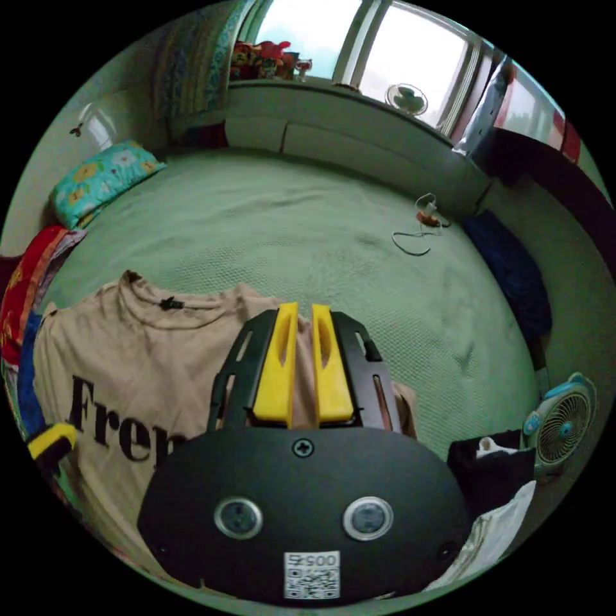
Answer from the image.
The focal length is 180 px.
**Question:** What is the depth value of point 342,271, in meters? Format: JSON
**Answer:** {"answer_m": 0.376}

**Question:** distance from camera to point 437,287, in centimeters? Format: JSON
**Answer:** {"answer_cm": 43.1}

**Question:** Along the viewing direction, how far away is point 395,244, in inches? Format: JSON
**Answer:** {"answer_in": 19.5}

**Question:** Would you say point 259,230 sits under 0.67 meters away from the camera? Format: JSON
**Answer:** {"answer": true}

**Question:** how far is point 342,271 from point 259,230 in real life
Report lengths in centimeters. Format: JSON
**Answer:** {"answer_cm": 22.3}

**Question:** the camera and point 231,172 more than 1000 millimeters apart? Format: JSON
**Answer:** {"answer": false}

